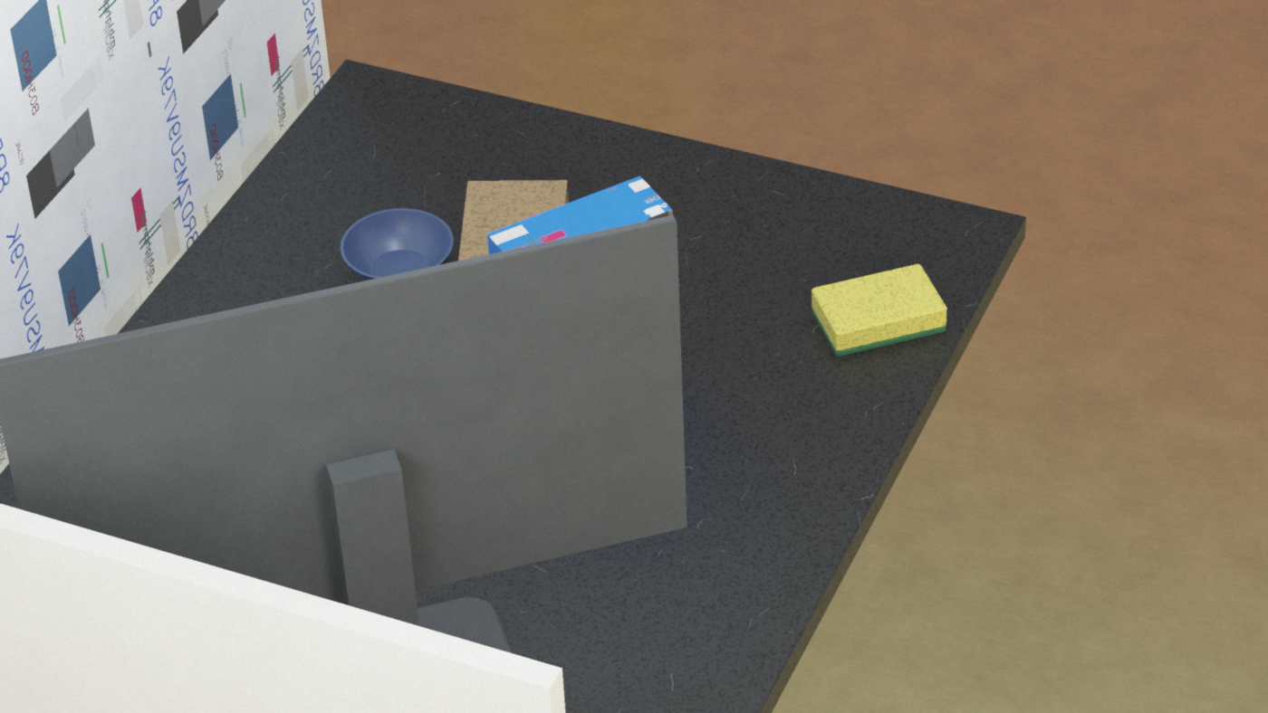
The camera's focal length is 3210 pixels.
Tip to tip, the sponge at (878,309) measures about 0.12 meters.
